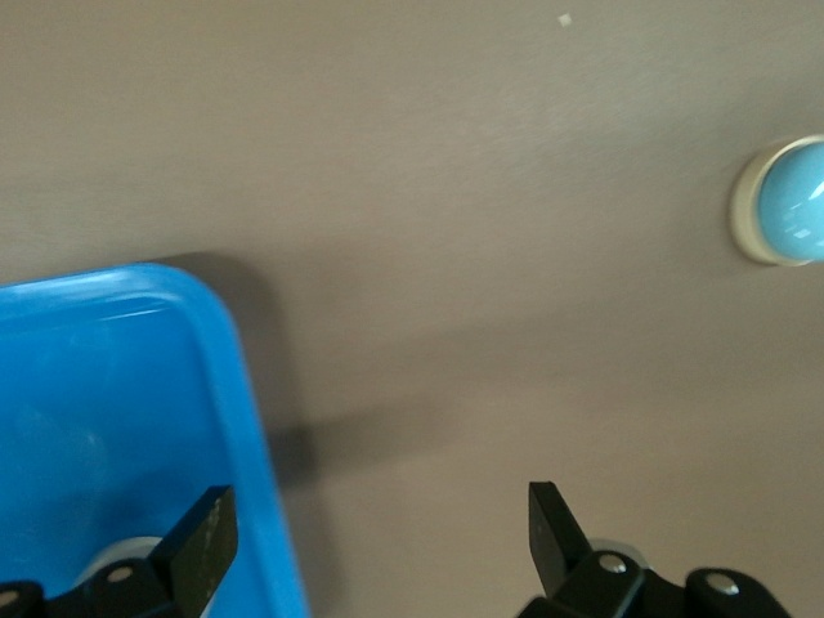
Input: What's the along-axis gap between the gripper tips and the bright-blue tray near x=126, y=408? Answer in a sentence.
Output: The gripper's remaining advance to be level with the bright-blue tray is 3.1 in.
Input: Which way and how far, horizontally and vertically, to line the fingers up with the bright-blue tray? Answer in a sentence.
Output: Pointing the fingers straight at the bright-blue tray calls for a shift of 5.1 in to the left and 0.1 in up.
